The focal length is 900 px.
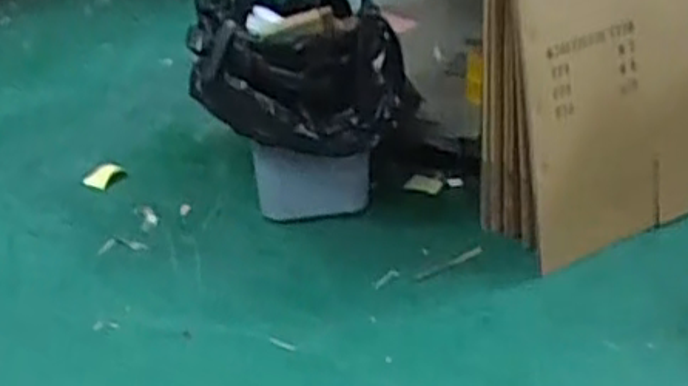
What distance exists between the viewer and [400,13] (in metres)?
2.118

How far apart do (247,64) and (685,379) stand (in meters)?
0.847

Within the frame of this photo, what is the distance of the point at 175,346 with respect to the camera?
142.3 cm

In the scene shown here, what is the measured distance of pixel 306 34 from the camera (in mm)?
1485

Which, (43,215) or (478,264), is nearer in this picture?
(478,264)

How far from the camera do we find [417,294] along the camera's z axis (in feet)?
4.903

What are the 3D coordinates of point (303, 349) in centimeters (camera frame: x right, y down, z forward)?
(-6.4, 24.6, 139.9)

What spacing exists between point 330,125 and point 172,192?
0.474 meters

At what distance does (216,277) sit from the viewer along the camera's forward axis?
154.8cm

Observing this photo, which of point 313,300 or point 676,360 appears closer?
point 676,360

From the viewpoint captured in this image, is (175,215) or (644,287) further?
(175,215)

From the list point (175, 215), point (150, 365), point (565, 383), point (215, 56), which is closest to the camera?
point (565, 383)

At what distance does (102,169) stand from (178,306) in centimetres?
50.3

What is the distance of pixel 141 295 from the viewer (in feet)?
4.954

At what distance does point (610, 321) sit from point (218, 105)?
0.756m

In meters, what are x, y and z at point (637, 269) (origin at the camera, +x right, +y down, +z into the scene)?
(0.459, 0.120, 1.422)

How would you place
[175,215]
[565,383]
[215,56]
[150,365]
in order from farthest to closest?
[175,215], [215,56], [150,365], [565,383]

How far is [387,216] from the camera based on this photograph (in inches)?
66.04

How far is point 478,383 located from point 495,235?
35.5 cm

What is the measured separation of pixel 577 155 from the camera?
1500mm

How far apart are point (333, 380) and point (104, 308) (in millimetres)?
430

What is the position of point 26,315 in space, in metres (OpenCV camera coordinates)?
(-0.538, 0.208, 1.492)

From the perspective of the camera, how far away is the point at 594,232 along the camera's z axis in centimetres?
160.8
